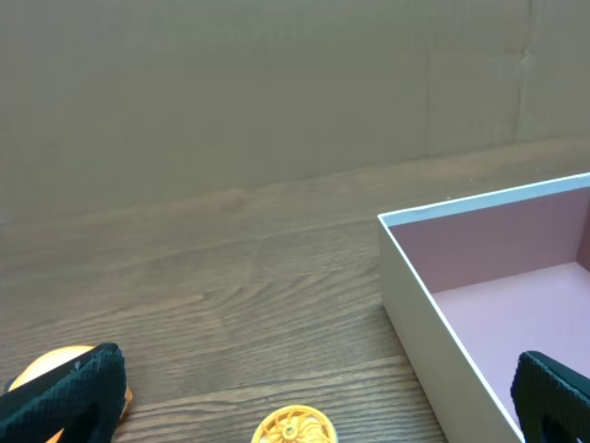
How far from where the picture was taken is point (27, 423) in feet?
0.221

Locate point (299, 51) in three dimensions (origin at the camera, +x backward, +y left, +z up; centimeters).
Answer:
(-52.7, -0.6, 22.4)

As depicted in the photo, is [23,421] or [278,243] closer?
[23,421]

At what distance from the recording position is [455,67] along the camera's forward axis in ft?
1.798

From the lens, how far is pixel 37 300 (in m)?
0.444

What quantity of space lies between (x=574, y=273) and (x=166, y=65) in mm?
520

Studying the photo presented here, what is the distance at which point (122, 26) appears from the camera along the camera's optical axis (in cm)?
50.2

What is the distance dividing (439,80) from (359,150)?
150mm

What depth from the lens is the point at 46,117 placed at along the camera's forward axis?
0.553 metres

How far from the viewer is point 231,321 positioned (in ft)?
1.189

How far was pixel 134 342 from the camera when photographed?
0.360 m

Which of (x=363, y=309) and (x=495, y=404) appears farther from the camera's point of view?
(x=363, y=309)

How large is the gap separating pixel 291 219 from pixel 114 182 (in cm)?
28.2

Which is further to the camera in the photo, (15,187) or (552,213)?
(15,187)

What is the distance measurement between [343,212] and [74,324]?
0.314 meters

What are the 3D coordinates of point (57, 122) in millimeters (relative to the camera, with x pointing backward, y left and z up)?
(-556, 319, 133)

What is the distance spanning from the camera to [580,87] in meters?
0.571

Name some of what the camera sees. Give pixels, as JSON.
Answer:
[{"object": "dinosaur", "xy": [51, 367]}, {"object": "yellow disc", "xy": [294, 427]}]
